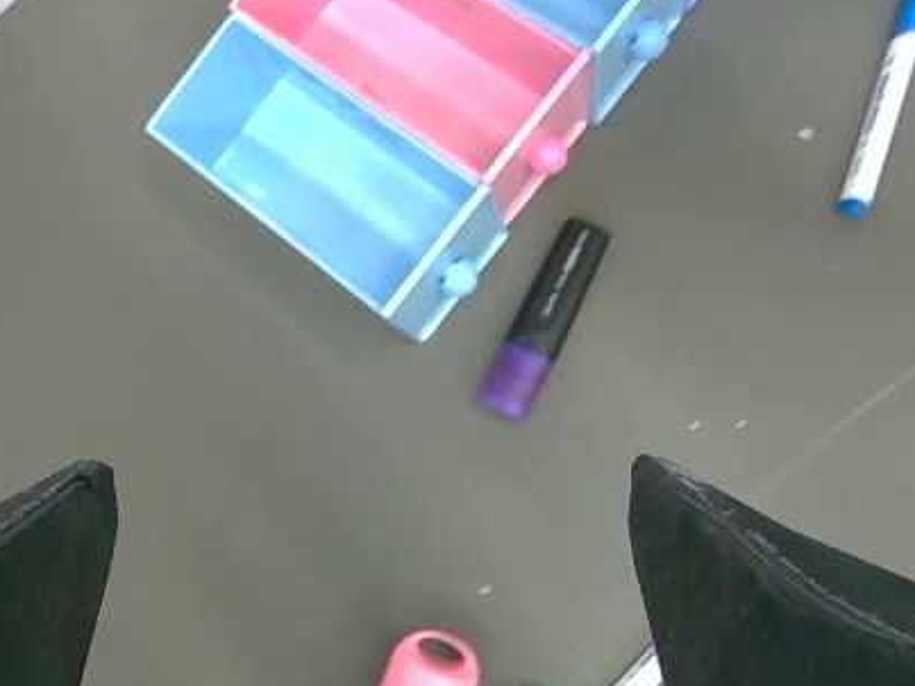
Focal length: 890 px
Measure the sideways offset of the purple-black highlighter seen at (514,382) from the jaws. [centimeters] right by 7.3 centimeters
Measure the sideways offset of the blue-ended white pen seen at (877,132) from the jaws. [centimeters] right by 24.5 centimeters
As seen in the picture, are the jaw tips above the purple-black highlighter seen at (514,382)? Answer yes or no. no
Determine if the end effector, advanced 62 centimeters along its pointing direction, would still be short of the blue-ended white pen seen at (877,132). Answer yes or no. no
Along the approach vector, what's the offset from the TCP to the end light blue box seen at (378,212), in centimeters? approx. 29.6 centimeters
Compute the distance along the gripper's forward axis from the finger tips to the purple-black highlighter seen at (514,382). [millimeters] approx. 196 millimeters
